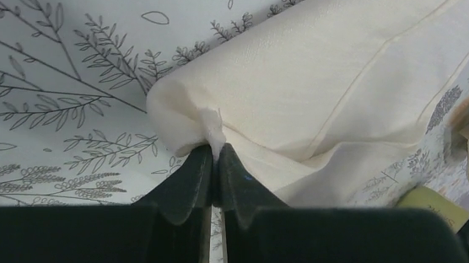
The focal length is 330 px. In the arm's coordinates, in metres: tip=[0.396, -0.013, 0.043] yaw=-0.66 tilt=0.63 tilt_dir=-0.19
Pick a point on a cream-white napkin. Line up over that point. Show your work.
Cream-white napkin: at (323, 94)
Going straight down, the gripper lands at: (190, 121)
Offset right in the picture: about 0.093 m
Offset up in the picture: about -0.014 m (as if seen from straight overhead; perspective puts the point's pixel above the landing spot)
Picture right, in the arm's axes = (cos(yaw), sin(yaw)) = (cos(-0.66), sin(-0.66)) = (0.790, -0.613)
Picture up, in the arm's axes = (-sin(yaw), cos(yaw)) = (0.613, 0.790)
Move = offset right * picture right + offset up * picture up = 0.093 * (0.790, -0.613) + (-0.014) * (0.613, 0.790) = (0.065, -0.068) m
Target = tip + move = (0.396, -0.013) + (0.065, -0.068) = (0.461, -0.081) m
Distance to move = sqrt(0.065^2 + (-0.068)^2) = 0.094 m
Lined up already (within 0.02 m)? 0.094 >= 0.02, so no
